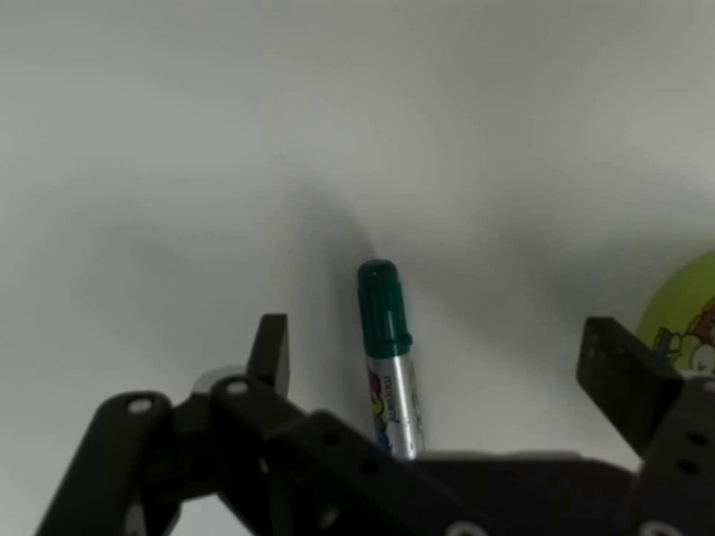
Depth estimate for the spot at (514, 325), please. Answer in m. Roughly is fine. 0.21
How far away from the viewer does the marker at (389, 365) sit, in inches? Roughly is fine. 8
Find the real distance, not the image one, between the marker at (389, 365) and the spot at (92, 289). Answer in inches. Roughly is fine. 5
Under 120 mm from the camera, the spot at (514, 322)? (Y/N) N
